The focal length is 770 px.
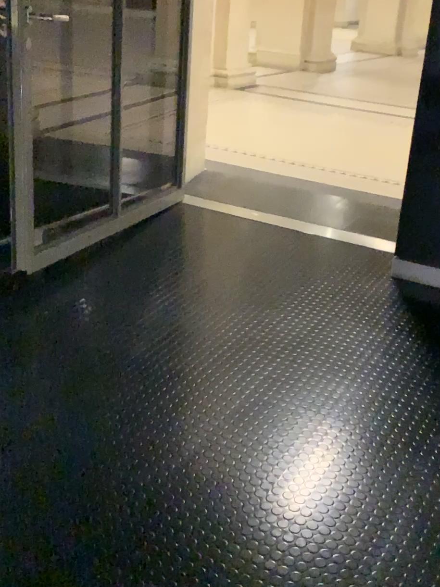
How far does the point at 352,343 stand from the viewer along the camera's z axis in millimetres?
2991

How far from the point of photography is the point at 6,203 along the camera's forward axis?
3167 mm

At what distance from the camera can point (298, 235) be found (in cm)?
397

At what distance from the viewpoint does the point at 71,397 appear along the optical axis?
8.54 ft

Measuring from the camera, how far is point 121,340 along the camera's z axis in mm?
2937

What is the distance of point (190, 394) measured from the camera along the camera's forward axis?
265 cm

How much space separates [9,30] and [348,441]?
75.8 inches

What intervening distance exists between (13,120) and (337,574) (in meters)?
2.04

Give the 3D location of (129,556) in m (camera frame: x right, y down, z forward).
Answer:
(-0.22, 0.65, 2.00)

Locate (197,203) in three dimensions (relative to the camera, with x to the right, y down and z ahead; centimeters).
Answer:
(-13, -52, 437)

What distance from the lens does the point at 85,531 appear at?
2.07 m

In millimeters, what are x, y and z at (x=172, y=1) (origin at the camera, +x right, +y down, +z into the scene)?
(-251, -1508, 3870)

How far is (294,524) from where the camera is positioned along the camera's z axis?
6.90 ft

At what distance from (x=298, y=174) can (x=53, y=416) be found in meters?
2.81

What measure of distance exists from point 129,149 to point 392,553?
2.36m

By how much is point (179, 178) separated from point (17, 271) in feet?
4.39

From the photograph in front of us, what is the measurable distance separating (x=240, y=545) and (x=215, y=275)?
5.34 ft

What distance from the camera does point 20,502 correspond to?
216cm
